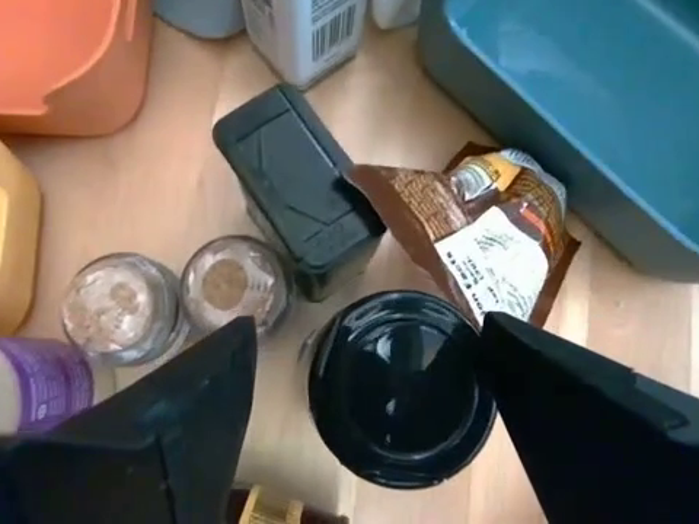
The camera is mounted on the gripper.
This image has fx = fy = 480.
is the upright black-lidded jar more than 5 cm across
No

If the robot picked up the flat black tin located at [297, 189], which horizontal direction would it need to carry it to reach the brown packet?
Right

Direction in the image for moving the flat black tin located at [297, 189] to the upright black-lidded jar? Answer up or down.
Down

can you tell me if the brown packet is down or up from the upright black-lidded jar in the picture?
Up

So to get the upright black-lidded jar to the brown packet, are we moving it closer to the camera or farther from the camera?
Farther

